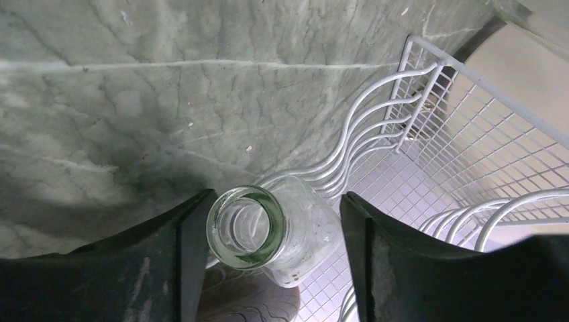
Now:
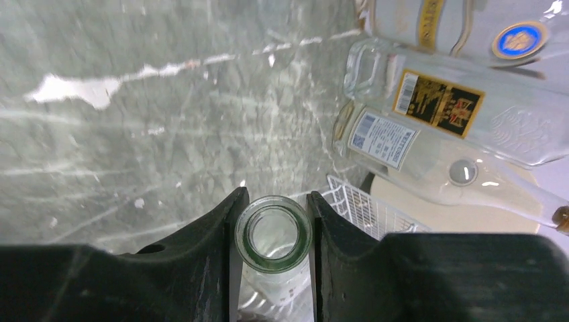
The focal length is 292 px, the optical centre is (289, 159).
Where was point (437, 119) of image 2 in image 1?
out of view
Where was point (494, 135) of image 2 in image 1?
out of view
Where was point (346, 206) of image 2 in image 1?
[415, 110]
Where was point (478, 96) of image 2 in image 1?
out of view
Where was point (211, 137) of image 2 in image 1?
out of view
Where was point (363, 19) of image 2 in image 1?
out of view
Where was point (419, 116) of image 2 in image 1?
out of view
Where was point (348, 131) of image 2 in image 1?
out of view
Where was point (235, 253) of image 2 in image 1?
on the gripper
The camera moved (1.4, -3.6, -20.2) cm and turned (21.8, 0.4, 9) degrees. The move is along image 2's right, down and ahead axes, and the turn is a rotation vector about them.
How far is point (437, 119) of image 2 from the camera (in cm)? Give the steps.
Match in image 1: out of view, so can't triangulate
Depth by eye ~ 26.8 cm
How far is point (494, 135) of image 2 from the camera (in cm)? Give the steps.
Match in image 1: out of view, so can't triangulate
Depth by eye ~ 24.3 cm
